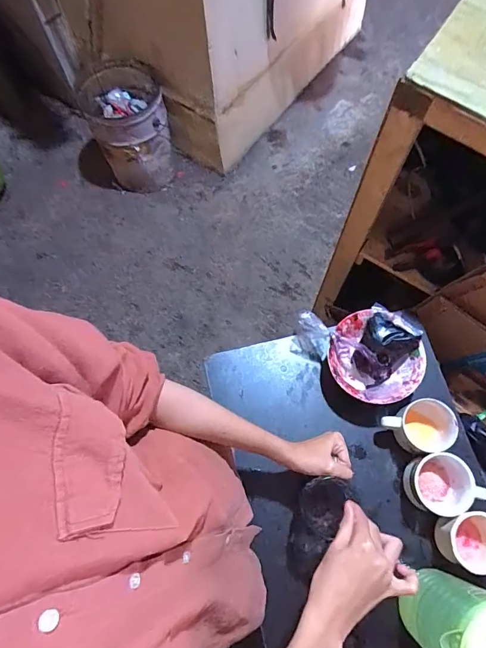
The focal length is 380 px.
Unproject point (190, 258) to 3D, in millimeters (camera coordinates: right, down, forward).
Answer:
(-191, -239, 1485)

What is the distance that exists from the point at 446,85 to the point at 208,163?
1251 mm

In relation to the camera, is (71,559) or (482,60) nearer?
(71,559)

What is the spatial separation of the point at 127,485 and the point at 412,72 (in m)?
0.538

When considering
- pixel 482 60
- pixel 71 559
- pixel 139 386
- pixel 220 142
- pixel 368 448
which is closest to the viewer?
pixel 71 559

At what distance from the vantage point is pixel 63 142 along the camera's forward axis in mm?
1659

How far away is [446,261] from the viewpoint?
0.736 m

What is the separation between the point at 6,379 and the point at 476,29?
64.2 cm

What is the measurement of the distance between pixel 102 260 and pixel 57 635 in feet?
4.723

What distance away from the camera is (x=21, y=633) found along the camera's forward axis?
0.190 metres

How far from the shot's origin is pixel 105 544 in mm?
243

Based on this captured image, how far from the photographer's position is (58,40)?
150.9cm

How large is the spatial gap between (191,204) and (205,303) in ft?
1.351

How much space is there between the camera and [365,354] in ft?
1.932

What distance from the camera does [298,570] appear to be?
53.5cm

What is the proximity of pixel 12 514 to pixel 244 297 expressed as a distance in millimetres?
1279

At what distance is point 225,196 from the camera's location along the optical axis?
5.213 ft

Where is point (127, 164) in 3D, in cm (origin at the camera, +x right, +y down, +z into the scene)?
(-41.1, -57.0, 149.0)

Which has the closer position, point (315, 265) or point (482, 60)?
point (482, 60)

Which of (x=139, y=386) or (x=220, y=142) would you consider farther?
(x=220, y=142)

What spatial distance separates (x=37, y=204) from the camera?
1606mm

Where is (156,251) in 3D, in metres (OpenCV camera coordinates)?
(-0.318, -0.263, 1.498)

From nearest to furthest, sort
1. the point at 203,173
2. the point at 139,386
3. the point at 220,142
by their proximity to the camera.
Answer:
the point at 139,386, the point at 220,142, the point at 203,173
